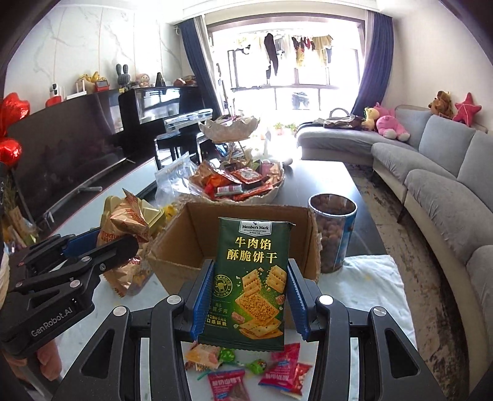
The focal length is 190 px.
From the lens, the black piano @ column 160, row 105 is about 166 cm away.
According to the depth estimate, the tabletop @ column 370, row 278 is 32 cm from the camera.
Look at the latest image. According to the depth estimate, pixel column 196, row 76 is 212 cm from the camera.
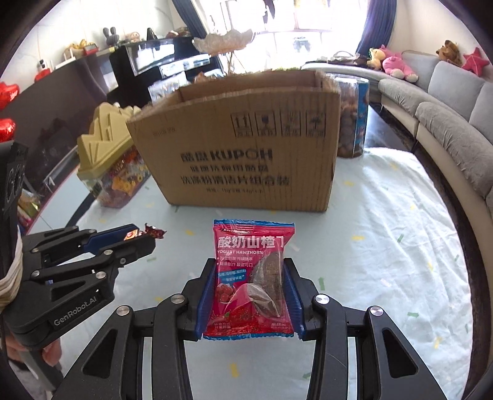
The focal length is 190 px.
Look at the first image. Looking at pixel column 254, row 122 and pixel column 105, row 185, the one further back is pixel column 105, row 185.
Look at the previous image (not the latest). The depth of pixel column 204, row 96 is 228 cm.
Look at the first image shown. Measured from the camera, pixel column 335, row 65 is 241 cm away.
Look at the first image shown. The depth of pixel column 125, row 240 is 12 cm.
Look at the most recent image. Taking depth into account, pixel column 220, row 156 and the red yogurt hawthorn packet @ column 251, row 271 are 13 cm apart.
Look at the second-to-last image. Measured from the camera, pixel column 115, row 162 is 142 cm away.
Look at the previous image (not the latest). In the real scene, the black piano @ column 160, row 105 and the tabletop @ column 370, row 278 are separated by 222 cm, point to point.
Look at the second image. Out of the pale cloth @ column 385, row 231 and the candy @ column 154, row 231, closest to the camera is the candy.
